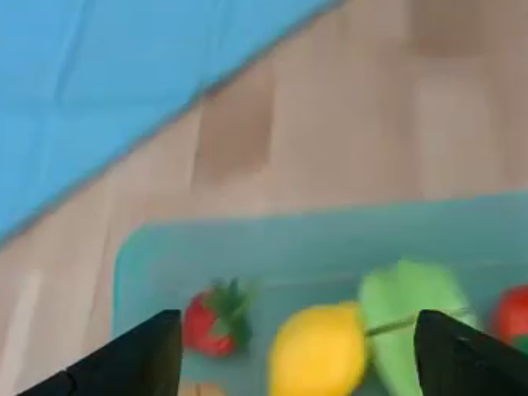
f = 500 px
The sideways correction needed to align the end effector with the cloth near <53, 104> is fifteen centimetres left.
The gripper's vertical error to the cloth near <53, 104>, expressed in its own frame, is three centimetres up.
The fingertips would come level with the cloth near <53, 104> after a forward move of twenty-six centimetres.
